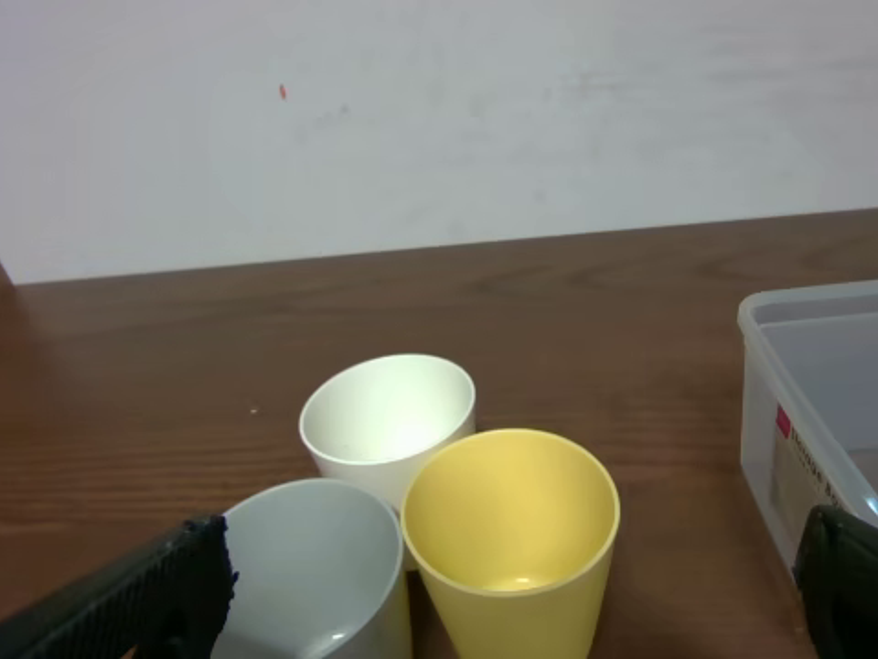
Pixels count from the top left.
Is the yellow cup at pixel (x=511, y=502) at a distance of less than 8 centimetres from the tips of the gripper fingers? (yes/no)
No
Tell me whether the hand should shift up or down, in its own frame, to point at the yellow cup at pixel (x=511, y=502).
Down
